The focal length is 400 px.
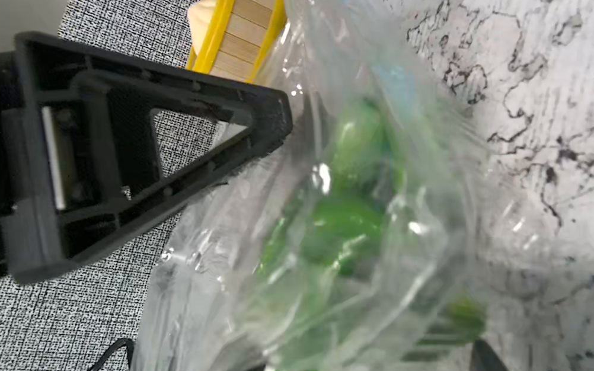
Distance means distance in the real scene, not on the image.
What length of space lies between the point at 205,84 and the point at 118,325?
572 mm

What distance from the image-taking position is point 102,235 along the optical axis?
13.2 cm

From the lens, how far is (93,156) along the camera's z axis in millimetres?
129

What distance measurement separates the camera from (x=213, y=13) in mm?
401

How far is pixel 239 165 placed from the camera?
142 millimetres

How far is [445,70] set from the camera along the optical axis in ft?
0.51

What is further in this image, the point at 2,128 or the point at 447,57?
the point at 447,57

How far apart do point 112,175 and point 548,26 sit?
0.14m

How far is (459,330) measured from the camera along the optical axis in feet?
0.38

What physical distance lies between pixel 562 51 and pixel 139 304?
636 millimetres

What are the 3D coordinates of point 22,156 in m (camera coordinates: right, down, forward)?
(-0.074, -0.008, 0.124)

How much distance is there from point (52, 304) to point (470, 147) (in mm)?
619

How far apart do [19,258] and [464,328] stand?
12.5 centimetres

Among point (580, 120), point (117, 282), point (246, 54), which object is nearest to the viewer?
point (580, 120)

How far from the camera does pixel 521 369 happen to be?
100mm

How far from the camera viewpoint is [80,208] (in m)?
0.13

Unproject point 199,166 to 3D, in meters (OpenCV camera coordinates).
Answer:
(-0.031, -0.007, 0.140)

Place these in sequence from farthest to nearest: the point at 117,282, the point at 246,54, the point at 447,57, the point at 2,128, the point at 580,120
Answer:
the point at 117,282 > the point at 246,54 > the point at 447,57 > the point at 2,128 > the point at 580,120

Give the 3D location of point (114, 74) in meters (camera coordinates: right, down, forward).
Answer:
(-0.054, -0.032, 0.130)

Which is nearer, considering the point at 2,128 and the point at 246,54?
the point at 2,128

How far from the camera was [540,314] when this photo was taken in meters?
0.10

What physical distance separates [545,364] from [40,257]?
0.13 meters

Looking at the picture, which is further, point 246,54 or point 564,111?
point 246,54
